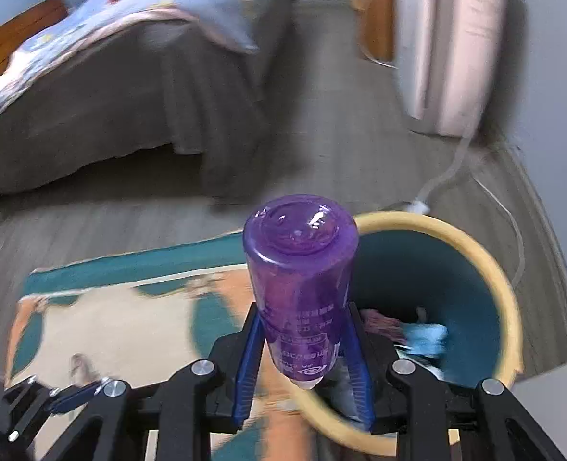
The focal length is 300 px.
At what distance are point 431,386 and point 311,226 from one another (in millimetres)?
57

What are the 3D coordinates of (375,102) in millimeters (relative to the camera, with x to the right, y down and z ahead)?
(327, -466, 965)

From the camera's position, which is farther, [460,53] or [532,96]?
[460,53]

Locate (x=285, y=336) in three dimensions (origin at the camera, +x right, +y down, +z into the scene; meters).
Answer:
(0.001, 0.037, 0.099)

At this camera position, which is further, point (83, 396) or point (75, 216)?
point (75, 216)

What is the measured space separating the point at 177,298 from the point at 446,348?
0.379 m

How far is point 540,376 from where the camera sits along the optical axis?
0.286 metres

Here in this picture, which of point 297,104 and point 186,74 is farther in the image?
point 297,104

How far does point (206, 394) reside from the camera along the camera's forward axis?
7.1 cm

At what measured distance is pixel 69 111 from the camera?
663mm

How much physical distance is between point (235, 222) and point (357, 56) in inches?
44.76

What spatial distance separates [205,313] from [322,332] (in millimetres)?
256

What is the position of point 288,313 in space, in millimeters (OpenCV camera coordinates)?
(1, 26, 89)

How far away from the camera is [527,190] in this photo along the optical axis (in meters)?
0.564

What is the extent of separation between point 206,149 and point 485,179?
753mm

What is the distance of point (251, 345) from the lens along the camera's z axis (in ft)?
0.300

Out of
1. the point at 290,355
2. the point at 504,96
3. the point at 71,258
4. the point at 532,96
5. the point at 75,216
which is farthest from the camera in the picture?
the point at 75,216

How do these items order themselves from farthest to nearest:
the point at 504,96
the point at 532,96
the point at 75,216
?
the point at 75,216
the point at 504,96
the point at 532,96

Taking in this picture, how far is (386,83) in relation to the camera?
105.6 cm

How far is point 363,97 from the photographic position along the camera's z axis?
3.276 feet

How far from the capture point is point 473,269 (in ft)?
0.945

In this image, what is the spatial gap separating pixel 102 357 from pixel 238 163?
2.020 ft

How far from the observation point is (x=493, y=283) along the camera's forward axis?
26.2cm
